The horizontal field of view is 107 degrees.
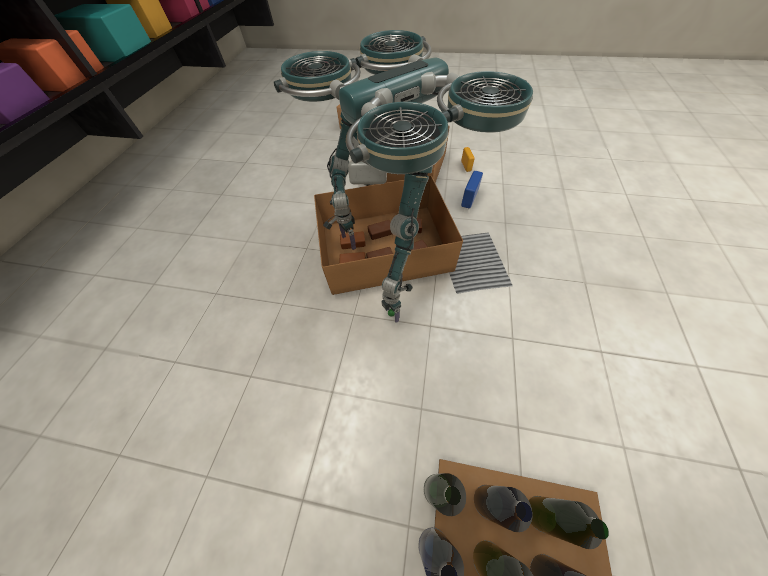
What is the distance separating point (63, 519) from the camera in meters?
0.935

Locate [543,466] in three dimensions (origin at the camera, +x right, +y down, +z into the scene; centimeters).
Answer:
(53.9, 60.3, 96.6)

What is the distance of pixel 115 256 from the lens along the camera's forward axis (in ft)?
5.144

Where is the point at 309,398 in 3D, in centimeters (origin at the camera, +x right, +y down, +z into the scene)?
(-29.1, 43.1, 111.6)

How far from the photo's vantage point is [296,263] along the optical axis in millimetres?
1493

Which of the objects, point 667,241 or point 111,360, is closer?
point 111,360

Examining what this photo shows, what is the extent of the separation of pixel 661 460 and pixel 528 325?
59.0 cm

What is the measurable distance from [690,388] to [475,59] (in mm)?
3200

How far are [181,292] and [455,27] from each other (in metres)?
3.379

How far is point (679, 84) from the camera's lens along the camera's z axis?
7.894ft

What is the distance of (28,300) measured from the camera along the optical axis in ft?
4.680

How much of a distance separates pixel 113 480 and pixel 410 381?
1.093 meters

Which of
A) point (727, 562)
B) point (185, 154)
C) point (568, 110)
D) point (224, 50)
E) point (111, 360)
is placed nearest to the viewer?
point (727, 562)

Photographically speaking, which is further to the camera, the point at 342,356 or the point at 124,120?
the point at 124,120

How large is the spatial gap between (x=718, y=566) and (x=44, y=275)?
2.967m

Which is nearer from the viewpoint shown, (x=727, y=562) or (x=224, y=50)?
(x=727, y=562)

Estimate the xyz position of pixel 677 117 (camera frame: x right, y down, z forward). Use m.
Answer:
(2.182, -1.268, 2.127)

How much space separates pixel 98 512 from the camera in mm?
942

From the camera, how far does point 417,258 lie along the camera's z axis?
127.3 cm

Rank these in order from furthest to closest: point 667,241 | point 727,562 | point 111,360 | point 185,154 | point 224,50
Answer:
point 224,50
point 185,154
point 667,241
point 111,360
point 727,562

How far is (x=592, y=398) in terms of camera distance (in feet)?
3.536

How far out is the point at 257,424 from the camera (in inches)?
42.19

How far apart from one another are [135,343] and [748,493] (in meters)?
2.327
